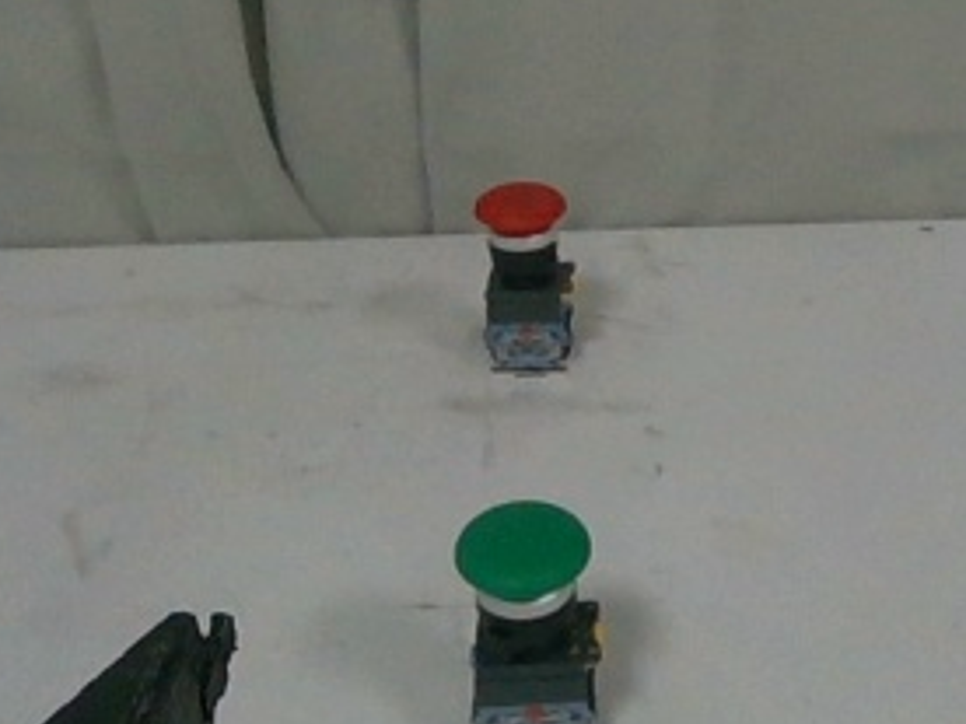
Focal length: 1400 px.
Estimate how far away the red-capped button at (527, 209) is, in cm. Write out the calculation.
Physical span ≈ 3.7 cm
Edge pixels: (474, 209), (565, 209)
Span in pixels = 565 − 474 = 91 px
Distance = focal length × physical span ÷ span in pixels = 1400 × 3.7 ÷ 91 = 56.9 cm
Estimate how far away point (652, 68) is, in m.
0.649
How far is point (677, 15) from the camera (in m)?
0.632
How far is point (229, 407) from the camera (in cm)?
59.0
